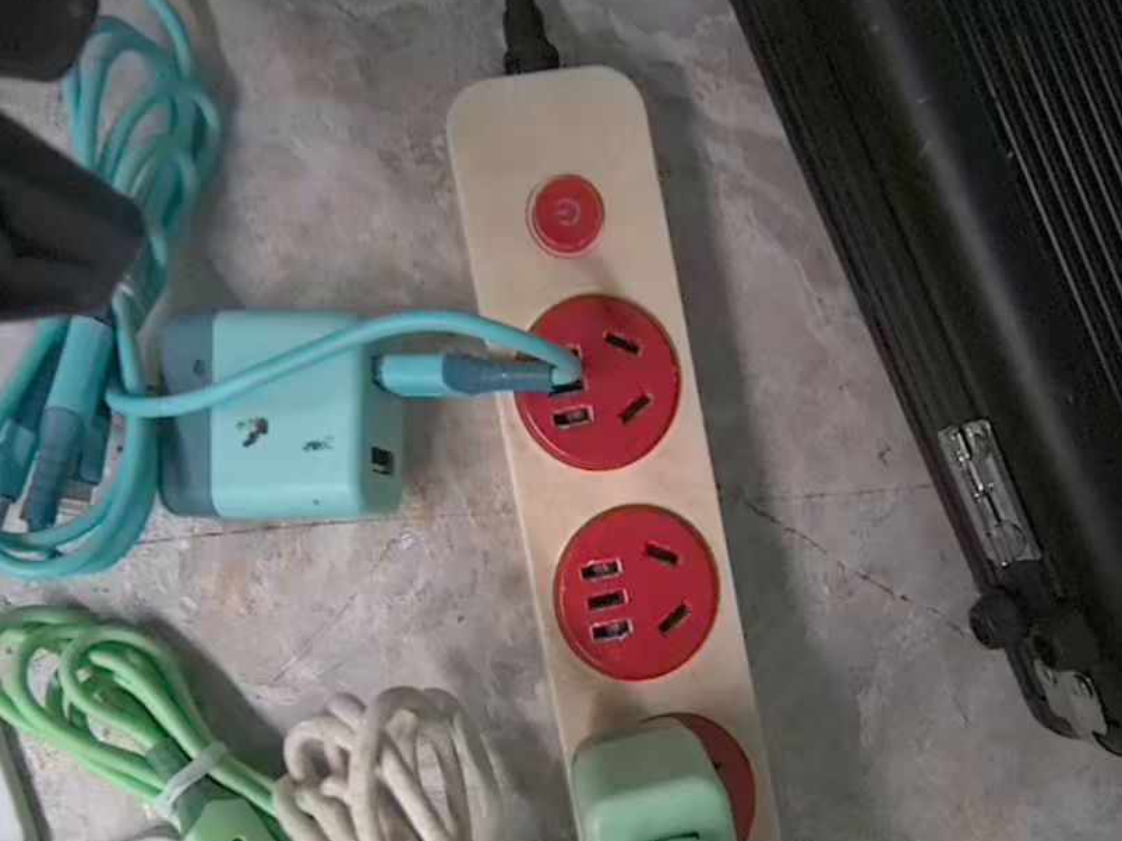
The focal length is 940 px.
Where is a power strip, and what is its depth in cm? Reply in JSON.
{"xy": [556, 133], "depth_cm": 21.3}
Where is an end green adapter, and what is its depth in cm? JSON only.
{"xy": [657, 824], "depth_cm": 16.0}
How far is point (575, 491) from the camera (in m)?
0.21
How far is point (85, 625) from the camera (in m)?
0.21
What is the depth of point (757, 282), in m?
0.25
